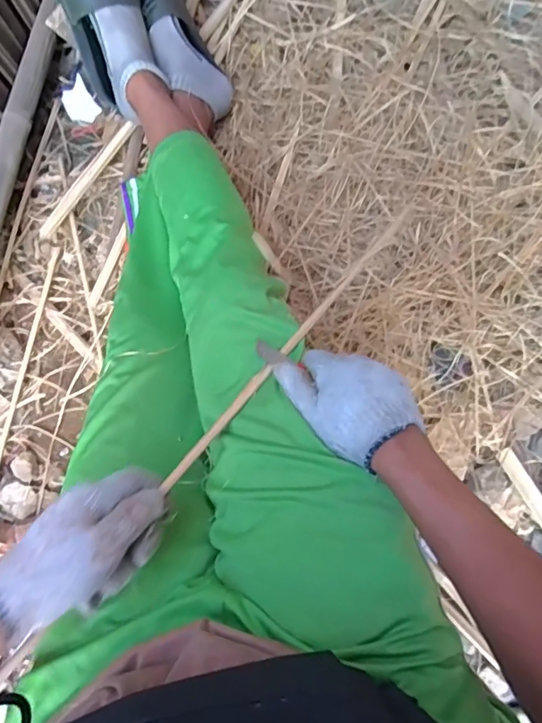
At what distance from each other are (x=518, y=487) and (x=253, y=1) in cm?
94.9

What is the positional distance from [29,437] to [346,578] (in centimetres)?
63.0

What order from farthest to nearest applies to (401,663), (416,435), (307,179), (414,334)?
(307,179), (414,334), (416,435), (401,663)

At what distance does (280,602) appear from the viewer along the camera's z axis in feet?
1.390

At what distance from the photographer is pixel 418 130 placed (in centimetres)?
85.8

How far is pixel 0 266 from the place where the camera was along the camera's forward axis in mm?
885

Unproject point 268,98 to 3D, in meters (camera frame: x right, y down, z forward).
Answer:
(-0.004, -0.465, 0.899)

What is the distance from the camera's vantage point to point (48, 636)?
1.510ft

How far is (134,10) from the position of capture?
0.781 m

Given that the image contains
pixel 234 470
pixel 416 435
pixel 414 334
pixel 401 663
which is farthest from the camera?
pixel 414 334

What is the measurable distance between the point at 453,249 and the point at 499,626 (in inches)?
23.56

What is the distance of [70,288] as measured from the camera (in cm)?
89.0

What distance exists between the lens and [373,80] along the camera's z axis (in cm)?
86.6

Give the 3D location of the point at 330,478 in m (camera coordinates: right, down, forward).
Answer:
(0.054, 0.105, 0.459)

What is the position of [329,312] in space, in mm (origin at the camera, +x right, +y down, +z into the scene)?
(85, -72, 739)

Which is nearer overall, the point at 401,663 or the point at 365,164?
the point at 401,663

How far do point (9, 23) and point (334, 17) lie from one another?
1.881 ft

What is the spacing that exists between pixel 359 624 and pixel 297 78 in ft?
2.737

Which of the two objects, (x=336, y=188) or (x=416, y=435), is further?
(x=336, y=188)

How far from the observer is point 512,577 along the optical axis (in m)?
0.344

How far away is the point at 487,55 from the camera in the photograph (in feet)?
2.947

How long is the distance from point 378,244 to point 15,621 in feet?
1.657
